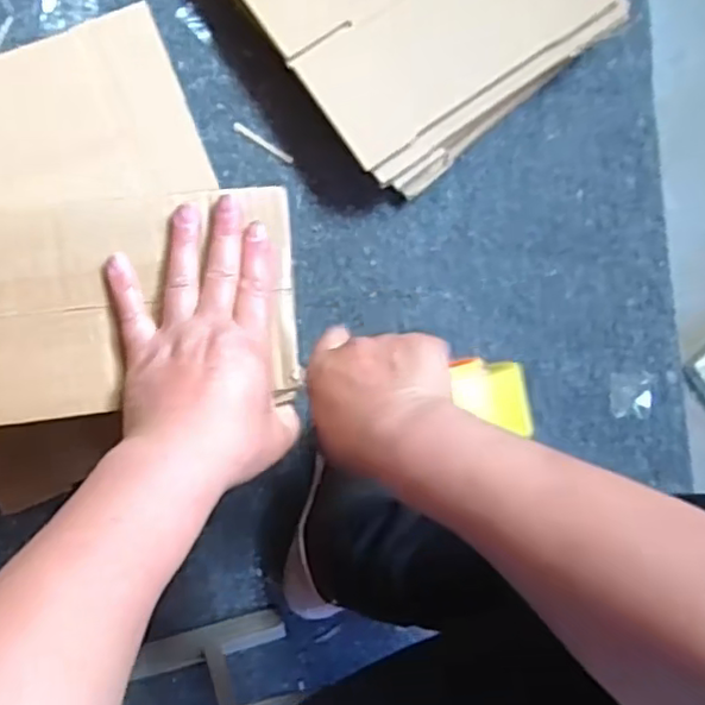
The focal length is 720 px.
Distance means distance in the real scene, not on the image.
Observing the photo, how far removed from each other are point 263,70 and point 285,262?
0.370 m

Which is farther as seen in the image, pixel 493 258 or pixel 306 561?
pixel 493 258

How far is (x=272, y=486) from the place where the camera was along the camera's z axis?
0.680m

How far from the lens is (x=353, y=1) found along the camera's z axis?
717mm

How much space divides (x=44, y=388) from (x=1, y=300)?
5.7 cm

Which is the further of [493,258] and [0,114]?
[493,258]

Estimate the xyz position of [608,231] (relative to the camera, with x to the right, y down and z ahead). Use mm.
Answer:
(248, -119, 807)

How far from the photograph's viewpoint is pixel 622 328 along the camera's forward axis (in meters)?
0.787

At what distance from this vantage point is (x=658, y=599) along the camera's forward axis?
12.02 inches

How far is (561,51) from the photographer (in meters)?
0.742

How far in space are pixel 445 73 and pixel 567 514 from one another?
19.96 inches

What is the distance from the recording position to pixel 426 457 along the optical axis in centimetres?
37.1

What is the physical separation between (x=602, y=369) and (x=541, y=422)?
0.267 ft

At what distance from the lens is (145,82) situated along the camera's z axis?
2.129 feet

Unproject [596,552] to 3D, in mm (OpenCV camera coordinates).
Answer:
(98, 85, 322)

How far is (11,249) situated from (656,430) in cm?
64.4

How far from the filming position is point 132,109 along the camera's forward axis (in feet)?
2.109

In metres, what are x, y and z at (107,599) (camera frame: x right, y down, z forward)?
(-0.103, 0.104, 0.284)

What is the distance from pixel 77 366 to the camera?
407 mm

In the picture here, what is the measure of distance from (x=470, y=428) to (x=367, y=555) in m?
0.234
